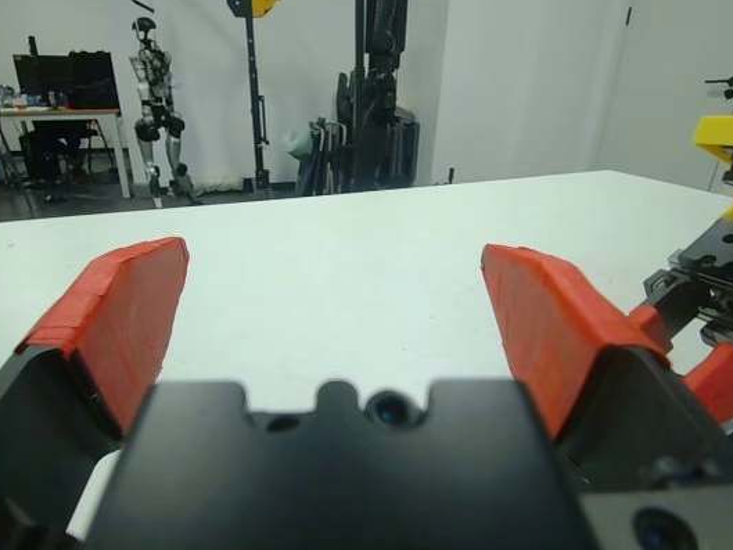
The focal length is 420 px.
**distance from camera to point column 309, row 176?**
2.45 metres.

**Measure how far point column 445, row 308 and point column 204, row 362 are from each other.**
0.21 metres.

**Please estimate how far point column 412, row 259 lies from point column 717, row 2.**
2.45 metres.

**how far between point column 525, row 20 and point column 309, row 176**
1.45 metres.

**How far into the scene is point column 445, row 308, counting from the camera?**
0.37 metres.

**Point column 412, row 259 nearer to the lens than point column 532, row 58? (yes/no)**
Yes.

